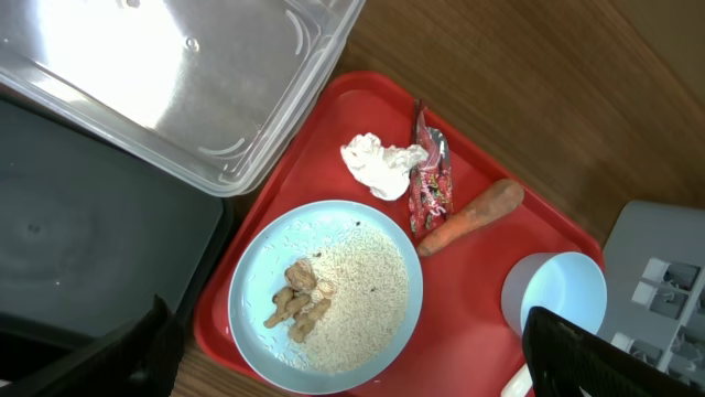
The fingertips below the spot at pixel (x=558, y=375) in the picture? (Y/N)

N

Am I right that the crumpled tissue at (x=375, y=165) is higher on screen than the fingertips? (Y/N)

Y

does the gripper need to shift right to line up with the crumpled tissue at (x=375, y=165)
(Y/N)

Y

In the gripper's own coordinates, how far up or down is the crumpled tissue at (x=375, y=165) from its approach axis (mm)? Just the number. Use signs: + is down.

44

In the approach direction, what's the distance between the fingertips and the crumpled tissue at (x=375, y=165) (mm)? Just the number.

237

